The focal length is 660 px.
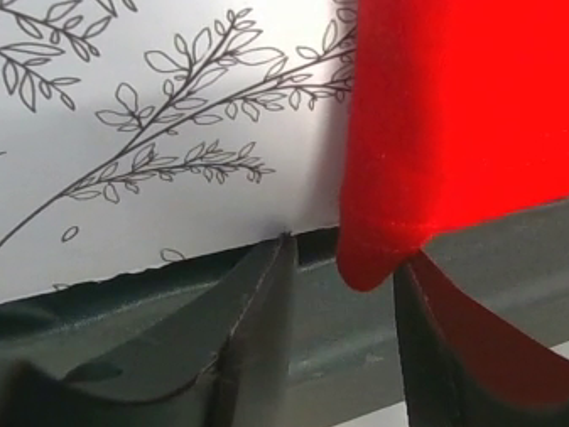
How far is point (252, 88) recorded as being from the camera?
103 mm

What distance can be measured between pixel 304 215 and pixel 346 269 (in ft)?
0.048

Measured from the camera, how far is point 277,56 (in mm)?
100

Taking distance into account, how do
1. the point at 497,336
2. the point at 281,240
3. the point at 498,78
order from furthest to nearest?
the point at 281,240 → the point at 498,78 → the point at 497,336

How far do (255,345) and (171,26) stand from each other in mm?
44

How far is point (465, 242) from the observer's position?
0.179 m

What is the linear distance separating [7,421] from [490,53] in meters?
0.091

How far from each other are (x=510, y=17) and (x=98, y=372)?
7.7 centimetres

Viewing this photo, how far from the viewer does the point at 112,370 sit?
74mm

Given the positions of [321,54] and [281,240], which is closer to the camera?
[321,54]

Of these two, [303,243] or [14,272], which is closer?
[14,272]

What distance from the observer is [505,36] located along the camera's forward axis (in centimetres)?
10.2

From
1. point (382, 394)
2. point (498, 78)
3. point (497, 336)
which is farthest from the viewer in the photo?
point (382, 394)

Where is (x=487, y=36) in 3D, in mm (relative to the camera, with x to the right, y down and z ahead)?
(32, -28, 100)

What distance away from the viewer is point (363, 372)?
0.729ft

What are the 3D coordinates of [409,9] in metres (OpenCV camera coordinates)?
(0.017, -0.029, 0.090)

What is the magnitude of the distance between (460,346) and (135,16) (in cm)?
5.9

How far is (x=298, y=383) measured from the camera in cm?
21.0

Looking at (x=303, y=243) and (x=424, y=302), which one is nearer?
(x=424, y=302)

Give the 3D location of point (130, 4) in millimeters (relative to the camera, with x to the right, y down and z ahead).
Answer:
(-19, -27, 84)

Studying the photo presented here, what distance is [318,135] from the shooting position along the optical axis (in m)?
0.119

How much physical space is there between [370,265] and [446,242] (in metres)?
0.044

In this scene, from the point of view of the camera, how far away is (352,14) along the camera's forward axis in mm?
98
